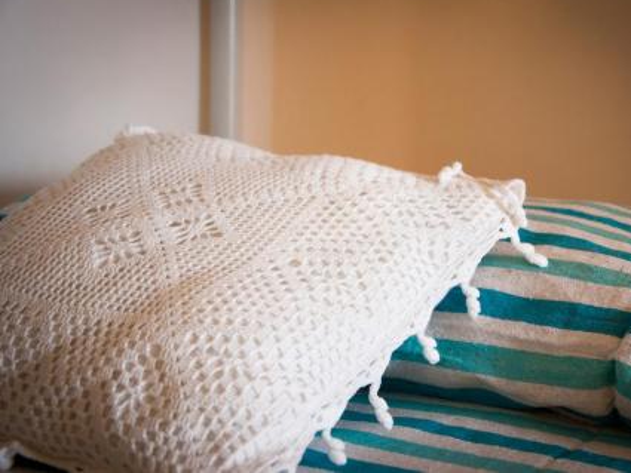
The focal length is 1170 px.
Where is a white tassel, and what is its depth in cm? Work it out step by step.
Pixel: (380, 407)
Edge pixels: (371, 384), (389, 429)
Apparent size = sqrt((389 - 371)^2 + (429 - 384)^2) = 48 px
Physical size ≈ 4.0 cm
Depth = focal length * physical size / apparent size = 1170 * 4.0 / 48 = 97.5 cm
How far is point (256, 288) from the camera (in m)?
0.930
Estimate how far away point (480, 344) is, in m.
1.018
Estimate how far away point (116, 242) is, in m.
1.010
